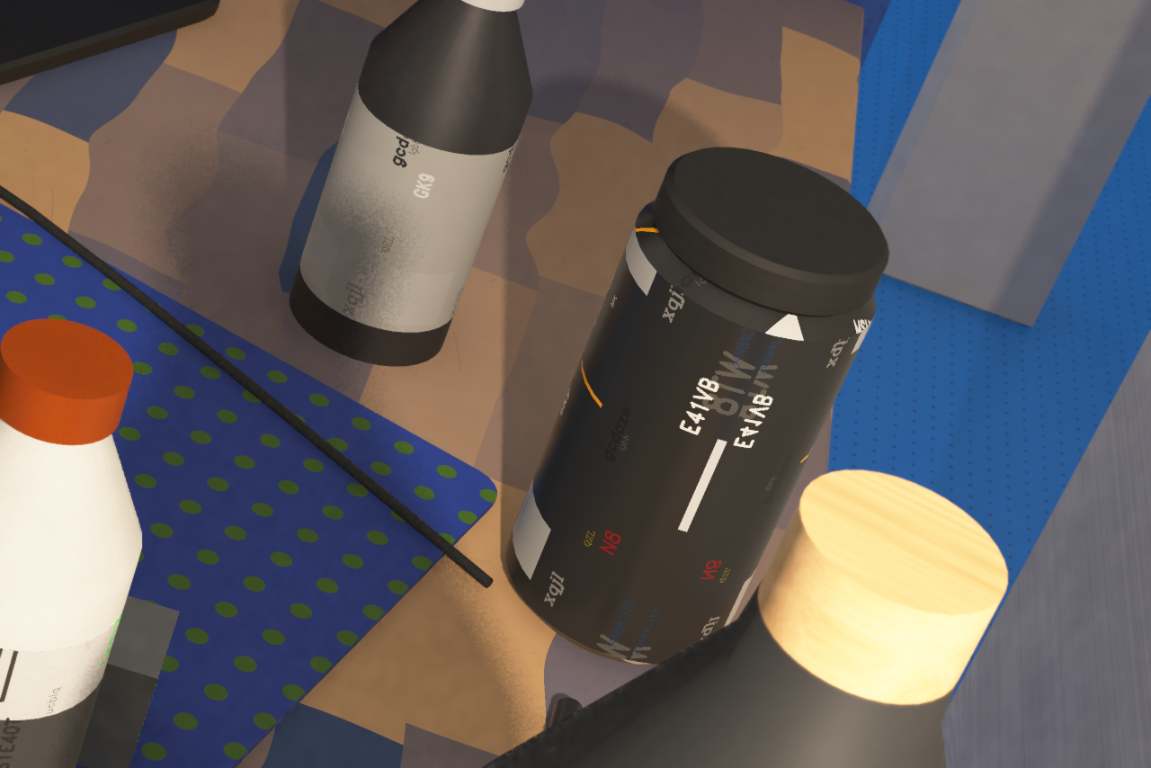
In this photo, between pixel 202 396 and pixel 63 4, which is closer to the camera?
pixel 202 396

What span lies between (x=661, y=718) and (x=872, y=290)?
421 millimetres

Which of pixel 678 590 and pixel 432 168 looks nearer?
pixel 678 590

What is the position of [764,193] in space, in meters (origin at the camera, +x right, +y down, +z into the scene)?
(0.056, -0.056, 0.785)

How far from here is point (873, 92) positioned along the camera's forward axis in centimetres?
309.8

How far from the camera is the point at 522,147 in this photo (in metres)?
1.092

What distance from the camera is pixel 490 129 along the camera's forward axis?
0.878m

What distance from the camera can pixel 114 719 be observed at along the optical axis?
70.5cm

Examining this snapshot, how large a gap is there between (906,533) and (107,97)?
0.705 m

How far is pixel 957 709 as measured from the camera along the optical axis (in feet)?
5.081

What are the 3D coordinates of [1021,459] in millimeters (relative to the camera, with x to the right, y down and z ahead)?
(423, 71, 2518)

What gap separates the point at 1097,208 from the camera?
3039 millimetres

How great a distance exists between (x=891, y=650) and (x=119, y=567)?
0.990 feet

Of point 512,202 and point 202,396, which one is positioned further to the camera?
point 512,202

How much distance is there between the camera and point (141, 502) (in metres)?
0.816

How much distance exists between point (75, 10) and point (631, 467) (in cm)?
37.1

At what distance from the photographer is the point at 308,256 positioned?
923 millimetres
